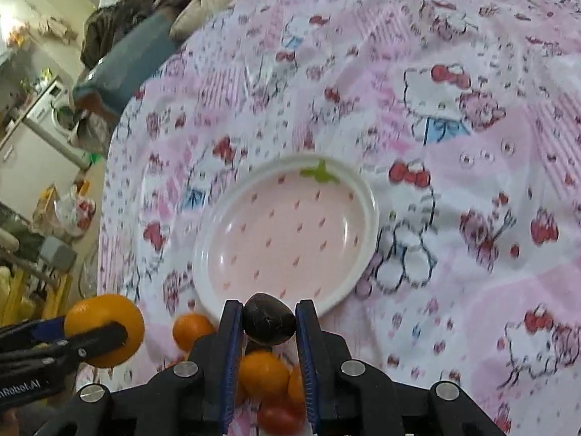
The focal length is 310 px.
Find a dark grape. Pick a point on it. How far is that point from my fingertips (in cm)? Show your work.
Where the fingertips would meet: pixel (271, 317), depth: about 12.9 cm
Dark grape: pixel (269, 318), depth: about 11.1 cm
Ahead = object depth - fingertip depth = 11.1 - 12.9 = -1.8 cm
Right of the fingertips: about -0.1 cm
Down from the fingertips: about -0.5 cm
Total distance = sqrt(ahead^2 + right^2 + down^2) = sqrt((-1.8)^2 + (-0.1)^2 + (-0.5)^2) = 1.9 cm
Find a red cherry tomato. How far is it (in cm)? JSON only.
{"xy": [280, 419], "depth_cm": 20.7}
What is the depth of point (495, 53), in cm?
25.9
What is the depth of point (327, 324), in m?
0.246
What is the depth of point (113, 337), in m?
0.180
